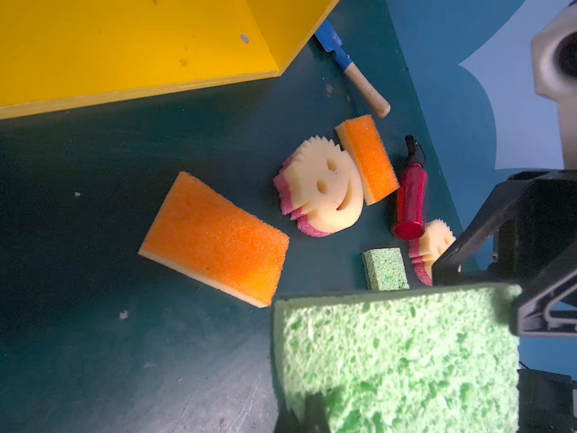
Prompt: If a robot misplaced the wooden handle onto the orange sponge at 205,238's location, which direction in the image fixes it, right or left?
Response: right

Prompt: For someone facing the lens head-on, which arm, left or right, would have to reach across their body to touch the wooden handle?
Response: right

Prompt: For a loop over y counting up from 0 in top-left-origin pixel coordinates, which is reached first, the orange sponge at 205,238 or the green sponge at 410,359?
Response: the orange sponge

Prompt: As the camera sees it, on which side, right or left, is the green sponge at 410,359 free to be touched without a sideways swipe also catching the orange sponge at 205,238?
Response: right

